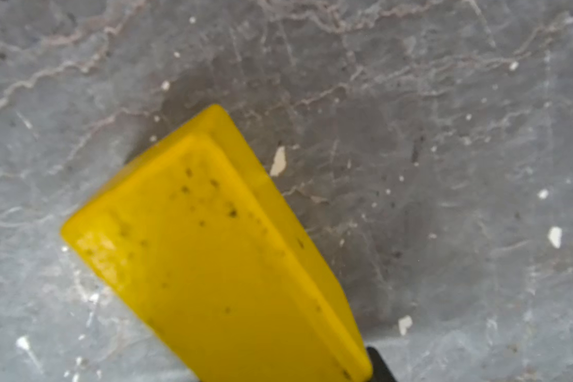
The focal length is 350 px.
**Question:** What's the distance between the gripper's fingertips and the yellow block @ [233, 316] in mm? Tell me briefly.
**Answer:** Distance from the claw tips to the yellow block @ [233, 316] is estimated at 43 mm.

